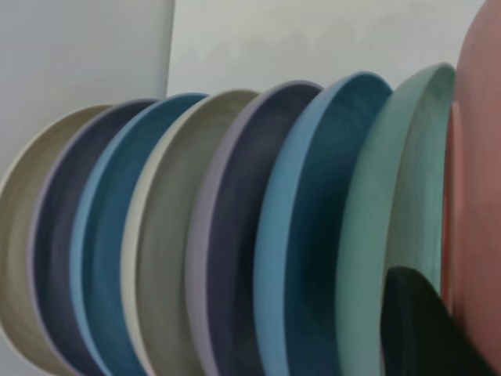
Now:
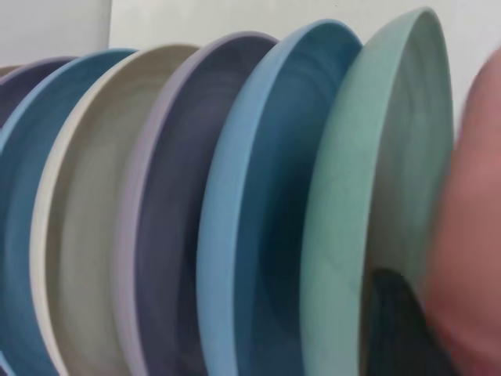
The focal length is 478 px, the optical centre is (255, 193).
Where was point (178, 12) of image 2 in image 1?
[228, 52]
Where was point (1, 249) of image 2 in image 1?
[95, 257]
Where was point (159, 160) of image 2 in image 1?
[225, 187]
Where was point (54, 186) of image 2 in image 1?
[142, 207]
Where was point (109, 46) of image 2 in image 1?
[167, 82]
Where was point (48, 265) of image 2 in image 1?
[137, 269]
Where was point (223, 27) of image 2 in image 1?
[268, 66]
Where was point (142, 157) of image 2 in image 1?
[212, 185]
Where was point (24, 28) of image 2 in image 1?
[95, 68]
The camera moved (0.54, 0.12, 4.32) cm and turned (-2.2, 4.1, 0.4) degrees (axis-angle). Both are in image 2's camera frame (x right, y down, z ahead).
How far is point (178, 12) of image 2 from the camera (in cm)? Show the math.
Same point in image 1: (228, 52)
Lens distortion: small
With the camera's turn undone = (228, 52) rotated by (2.2, -4.1, -0.4) degrees = (192, 31)
Shift in y = 31 − 12 = 19 px
Pixels from centre = 31 − 193 = -162 px
Depth = (focal length × move down − pixels from centre × move ahead) / shift = (478 × 0.12 − (-162) × 4.32) / 19 = (57.36 − (-699.84)) / 19 = 757.2 / 19 = 39.9 cm
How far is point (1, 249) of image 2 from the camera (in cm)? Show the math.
Same point in image 1: (95, 257)
Lens distortion: small
With the camera's turn undone = (95, 257) rotated by (2.2, -4.1, -0.4) degrees = (57, 241)
Shift in x = 57 − 1 = 56 px
Pixels from centre = 57 − 255 = -198 px
Depth = (focal length × move right − pixels from centre × move ahead) / shift = (478 × 0.54 − (-198) × 4.32) / 56 = (258.12 − (-855.36)) / 56 = 1113.48 / 56 = 19.9 cm
